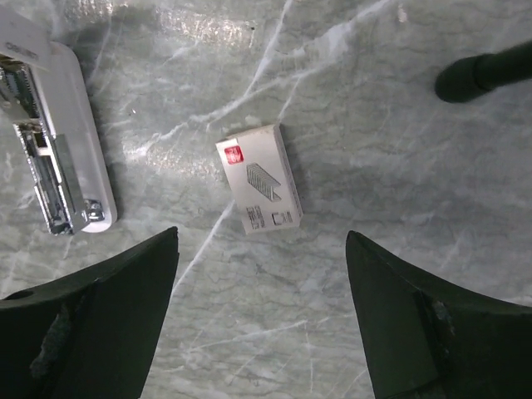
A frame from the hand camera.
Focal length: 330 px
Would the hand remain short of the small box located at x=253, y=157 following a 7cm forward move along its axis?
(1) Yes
(2) No
(2) No
How far should you strafe to line up with the small box? (in centimeters)
0.4cm to the left
